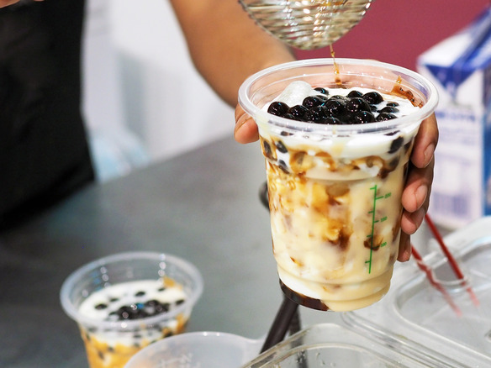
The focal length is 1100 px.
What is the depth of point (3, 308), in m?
0.878
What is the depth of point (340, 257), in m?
0.577
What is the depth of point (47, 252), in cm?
95.8
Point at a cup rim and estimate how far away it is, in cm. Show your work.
Pixel: (338, 128)
Edge pixels: (239, 97), (437, 102)
Size in the image = √((437 - 239)² + (102 - 97)²) = 198 px
Real size ≈ 9.9 cm
Depth = focal length · real size / size in the image = 1100 · 9.9 / 198 = 55.0 cm
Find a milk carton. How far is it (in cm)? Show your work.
Pixel: (469, 118)
Edge pixels: (462, 224), (488, 7)
Size in the image = √((488 - 462)² + (224 - 7)²) = 219 px
Real size ≈ 18.5 cm
Depth = focal length · real size / size in the image = 1100 · 18.5 / 219 = 92.9 cm
